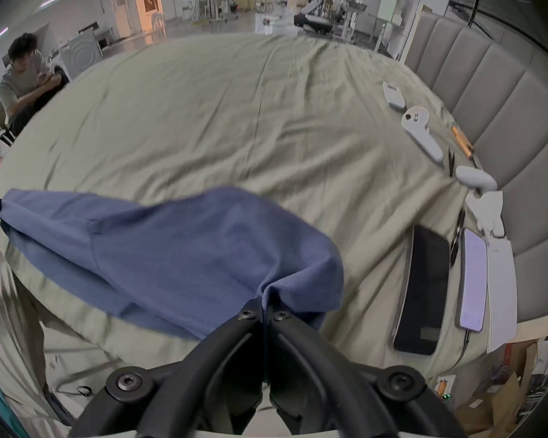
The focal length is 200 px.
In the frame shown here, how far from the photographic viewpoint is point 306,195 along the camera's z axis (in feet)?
0.743

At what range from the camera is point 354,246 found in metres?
0.202

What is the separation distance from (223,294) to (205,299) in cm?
1.7

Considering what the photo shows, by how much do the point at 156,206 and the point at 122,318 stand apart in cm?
13.4

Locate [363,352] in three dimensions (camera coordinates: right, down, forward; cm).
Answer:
(9.1, 13.4, 15.3)

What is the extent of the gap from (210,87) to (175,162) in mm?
217

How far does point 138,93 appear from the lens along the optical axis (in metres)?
0.327

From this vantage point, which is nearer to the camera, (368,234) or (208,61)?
(368,234)

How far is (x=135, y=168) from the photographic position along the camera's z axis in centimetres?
22.9

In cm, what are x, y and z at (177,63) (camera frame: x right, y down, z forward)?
(-28.2, -46.6, 41.1)

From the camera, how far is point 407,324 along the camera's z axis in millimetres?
159

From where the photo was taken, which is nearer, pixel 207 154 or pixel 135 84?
pixel 207 154

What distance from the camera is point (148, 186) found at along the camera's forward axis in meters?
0.217

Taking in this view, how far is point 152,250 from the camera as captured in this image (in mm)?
176

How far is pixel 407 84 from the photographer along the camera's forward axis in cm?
45.0

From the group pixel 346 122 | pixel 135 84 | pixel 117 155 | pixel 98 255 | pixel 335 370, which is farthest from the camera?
pixel 135 84

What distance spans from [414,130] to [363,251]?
0.296 metres

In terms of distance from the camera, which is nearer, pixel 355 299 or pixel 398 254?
pixel 355 299

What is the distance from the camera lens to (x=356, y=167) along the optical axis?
0.833ft

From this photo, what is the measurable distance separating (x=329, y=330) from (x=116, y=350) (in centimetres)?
22.6

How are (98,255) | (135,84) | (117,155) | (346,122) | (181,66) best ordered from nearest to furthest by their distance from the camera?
1. (98,255)
2. (117,155)
3. (346,122)
4. (135,84)
5. (181,66)

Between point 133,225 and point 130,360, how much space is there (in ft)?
0.503

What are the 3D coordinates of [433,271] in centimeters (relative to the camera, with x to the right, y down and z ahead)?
(20.1, 6.5, 18.6)
